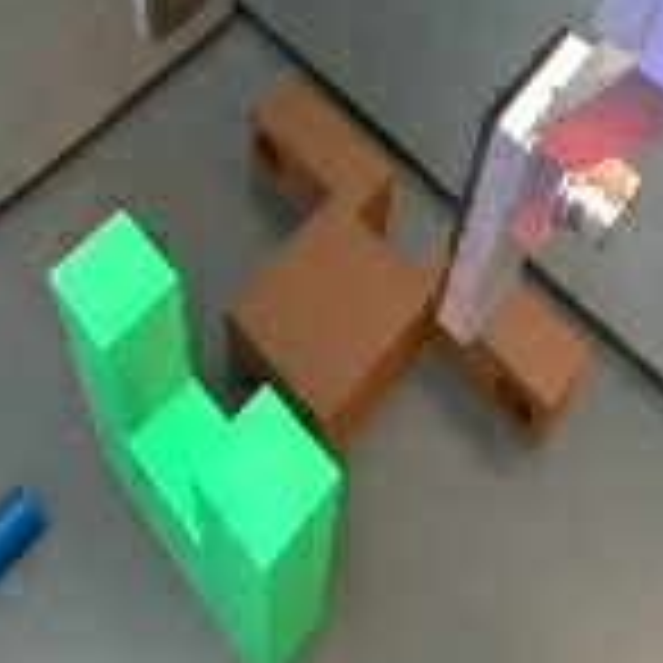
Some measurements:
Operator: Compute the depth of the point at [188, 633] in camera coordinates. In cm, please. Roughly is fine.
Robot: Roughly 27 cm.
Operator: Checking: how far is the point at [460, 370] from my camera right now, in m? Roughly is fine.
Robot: Close to 0.33 m.
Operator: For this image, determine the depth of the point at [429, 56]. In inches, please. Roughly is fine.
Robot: Roughly 14 in.
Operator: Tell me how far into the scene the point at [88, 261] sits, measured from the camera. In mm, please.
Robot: About 221 mm from the camera.
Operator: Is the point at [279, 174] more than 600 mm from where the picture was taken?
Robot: no
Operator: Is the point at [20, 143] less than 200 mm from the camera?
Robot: no
